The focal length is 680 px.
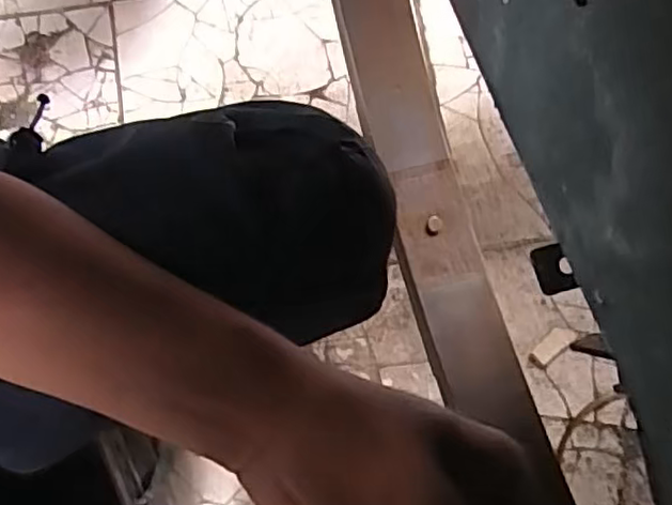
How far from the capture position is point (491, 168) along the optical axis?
87.2cm

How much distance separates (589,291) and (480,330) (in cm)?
41.9

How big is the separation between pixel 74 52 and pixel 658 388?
838mm

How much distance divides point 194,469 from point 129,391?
535 millimetres

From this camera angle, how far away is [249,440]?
0.846ft

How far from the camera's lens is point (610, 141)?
0.139 m

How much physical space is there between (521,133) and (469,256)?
434 millimetres

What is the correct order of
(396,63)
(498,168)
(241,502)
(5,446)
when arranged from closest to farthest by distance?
(5,446), (396,63), (241,502), (498,168)

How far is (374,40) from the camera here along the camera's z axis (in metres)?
0.588

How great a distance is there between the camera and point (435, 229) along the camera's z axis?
1.956ft

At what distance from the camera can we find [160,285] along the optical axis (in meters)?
0.281

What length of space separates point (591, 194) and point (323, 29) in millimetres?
775

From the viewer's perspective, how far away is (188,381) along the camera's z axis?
26.4cm

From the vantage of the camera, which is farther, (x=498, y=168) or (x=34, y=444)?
(x=498, y=168)

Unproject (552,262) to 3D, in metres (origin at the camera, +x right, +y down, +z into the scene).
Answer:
(0.085, 0.003, 0.280)

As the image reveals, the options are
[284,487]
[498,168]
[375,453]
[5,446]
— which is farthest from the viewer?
[498,168]

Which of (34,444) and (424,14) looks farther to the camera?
(424,14)

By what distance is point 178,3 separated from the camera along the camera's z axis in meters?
0.857

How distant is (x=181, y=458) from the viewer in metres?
0.780

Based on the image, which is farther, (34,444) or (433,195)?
(433,195)

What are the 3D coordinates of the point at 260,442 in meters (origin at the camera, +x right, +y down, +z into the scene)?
(-0.028, 0.069, 0.255)

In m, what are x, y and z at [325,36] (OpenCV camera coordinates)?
(-0.014, -0.284, 0.875)
